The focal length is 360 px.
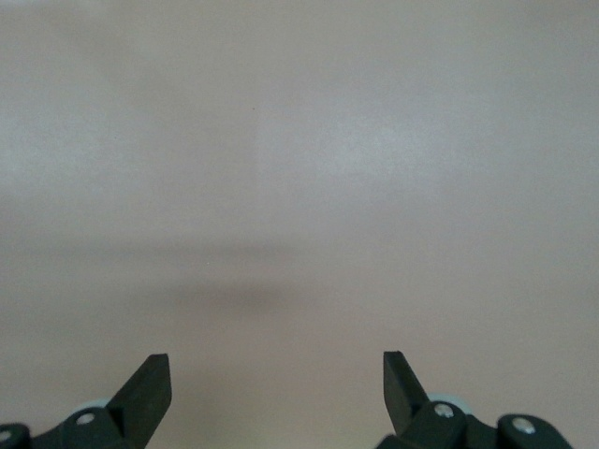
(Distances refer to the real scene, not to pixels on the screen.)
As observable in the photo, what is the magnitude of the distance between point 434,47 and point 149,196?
1.777 feet

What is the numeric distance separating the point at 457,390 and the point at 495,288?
0.197 meters

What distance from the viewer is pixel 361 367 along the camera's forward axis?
64.7cm

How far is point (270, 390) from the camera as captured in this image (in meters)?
0.660

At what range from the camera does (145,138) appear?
2.038 ft

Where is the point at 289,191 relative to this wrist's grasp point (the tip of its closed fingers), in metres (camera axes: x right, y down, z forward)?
(-0.010, -0.119, 0.456)

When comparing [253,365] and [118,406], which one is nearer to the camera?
[118,406]

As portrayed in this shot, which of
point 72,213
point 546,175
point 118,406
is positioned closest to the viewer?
point 118,406

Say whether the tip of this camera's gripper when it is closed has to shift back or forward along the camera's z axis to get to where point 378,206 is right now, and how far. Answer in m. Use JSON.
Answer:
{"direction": "forward", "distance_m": 0.452}

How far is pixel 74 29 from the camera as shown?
0.607 metres

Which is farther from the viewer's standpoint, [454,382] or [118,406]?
[454,382]

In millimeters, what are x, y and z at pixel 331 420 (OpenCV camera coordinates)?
(55, 358, 661)

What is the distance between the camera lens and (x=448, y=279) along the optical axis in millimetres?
624

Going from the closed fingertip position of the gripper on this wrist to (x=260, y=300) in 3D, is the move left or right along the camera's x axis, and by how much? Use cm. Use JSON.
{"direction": "left", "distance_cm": 6.2}

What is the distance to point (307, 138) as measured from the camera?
1.998ft

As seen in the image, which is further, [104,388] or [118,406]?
[104,388]

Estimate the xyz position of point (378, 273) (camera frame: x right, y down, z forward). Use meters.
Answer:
(0.133, 0.083, 0.628)

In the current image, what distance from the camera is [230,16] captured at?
1.947 feet

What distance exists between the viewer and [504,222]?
1.999ft

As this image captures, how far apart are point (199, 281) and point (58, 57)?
45.3 cm

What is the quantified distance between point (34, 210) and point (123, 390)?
26.56 inches

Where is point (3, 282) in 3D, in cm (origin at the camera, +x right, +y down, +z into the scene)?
(-54.9, 10.5, 65.9)

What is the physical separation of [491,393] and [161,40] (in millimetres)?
840

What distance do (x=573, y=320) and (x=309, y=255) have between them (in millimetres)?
471

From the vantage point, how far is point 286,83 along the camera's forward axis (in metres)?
0.601

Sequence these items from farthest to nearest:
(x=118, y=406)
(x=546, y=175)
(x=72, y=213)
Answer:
(x=72, y=213)
(x=546, y=175)
(x=118, y=406)

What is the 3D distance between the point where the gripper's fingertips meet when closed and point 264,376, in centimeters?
54.1
